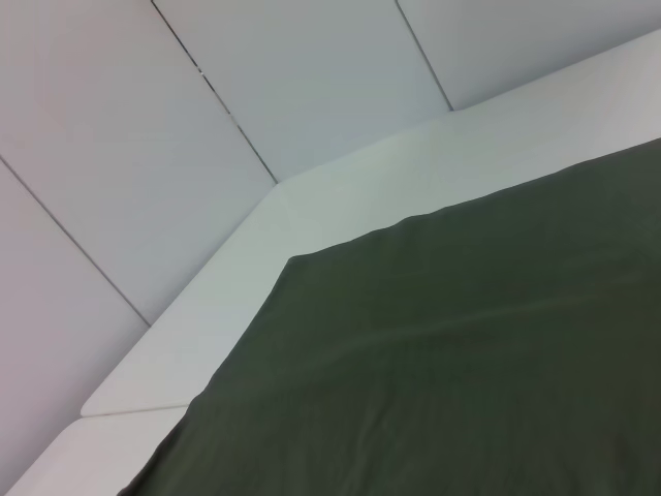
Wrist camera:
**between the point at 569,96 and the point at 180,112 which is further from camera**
It's the point at 180,112.

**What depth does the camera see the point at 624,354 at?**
About 38.3 centimeters.

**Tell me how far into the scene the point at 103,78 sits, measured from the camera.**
The depth is 91.5 centimeters.

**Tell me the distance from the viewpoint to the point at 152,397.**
Approximately 71.4 centimeters.

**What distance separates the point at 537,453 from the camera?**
That's 35.9 centimeters.

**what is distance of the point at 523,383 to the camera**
Maybe 40.9 centimeters.

